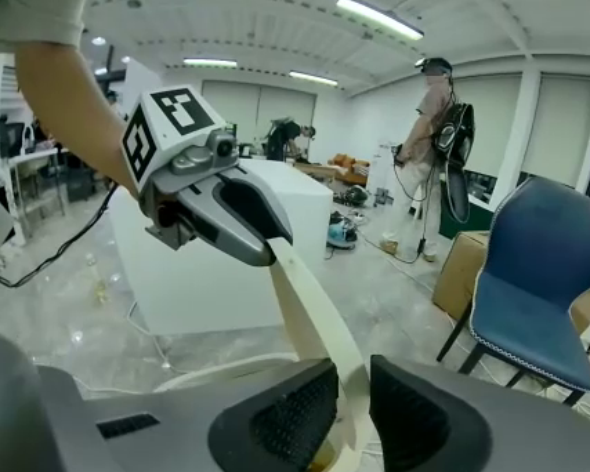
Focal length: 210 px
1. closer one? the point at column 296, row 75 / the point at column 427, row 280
the point at column 427, row 280
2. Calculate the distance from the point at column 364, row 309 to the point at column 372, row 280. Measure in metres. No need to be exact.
0.3 m
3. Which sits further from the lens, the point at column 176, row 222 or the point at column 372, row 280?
the point at column 372, row 280
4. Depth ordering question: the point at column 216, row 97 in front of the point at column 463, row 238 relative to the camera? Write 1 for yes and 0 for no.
0
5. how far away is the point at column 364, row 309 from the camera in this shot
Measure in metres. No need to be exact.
1.0 m
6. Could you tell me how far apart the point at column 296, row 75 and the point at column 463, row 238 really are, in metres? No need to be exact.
5.6 m
